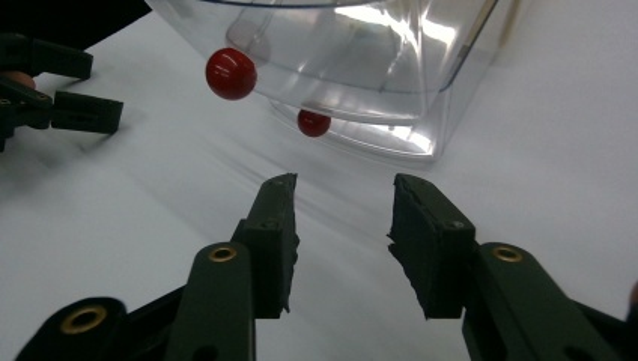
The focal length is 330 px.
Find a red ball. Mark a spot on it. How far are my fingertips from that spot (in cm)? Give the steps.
Where the fingertips would meet: pixel (344, 199), depth ≈ 11.2 cm
Red ball: pixel (230, 72), depth ≈ 10.9 cm
Ahead = object depth - fingertip depth = 10.9 - 11.2 = -0.3 cm
Right of the fingertips ≈ -3.8 cm
Down from the fingertips ≈ -4.2 cm
Straight-line distance = √(ahead² + right² + down²) = √((-0.3)² + (-3.8)² + (-4.2)²) = 5.7 cm
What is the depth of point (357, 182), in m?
0.179
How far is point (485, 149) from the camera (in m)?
0.177
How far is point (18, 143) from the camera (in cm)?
25.2
